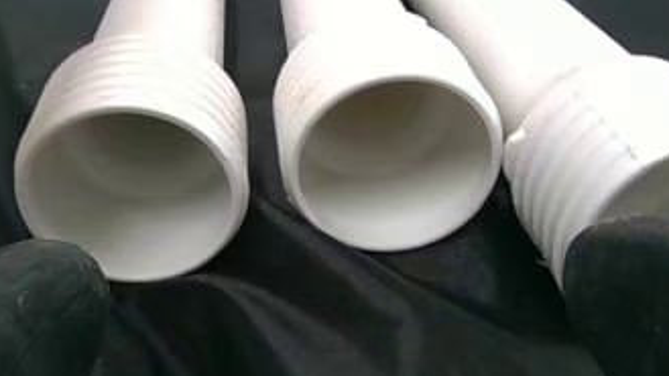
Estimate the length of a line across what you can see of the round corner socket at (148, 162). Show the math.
Physical size ≈ 5.1 cm
Edge pixels: (34, 110), (245, 207)
Size in pixels = sqrt((245 - 34)^2 + (207 - 110)^2) = 232 px
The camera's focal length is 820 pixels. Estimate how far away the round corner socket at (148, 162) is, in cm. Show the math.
Depth = focal length * physical size / size in pixels = 820 * 5.1 / 232 = 18.0 cm
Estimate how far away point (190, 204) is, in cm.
20.0
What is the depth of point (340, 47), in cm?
19.2
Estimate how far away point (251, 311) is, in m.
0.17
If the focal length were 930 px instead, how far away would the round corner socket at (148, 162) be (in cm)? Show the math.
Depth = focal length * physical size / size in pixels = 930 * 5.1 / 232 = 20.4 cm
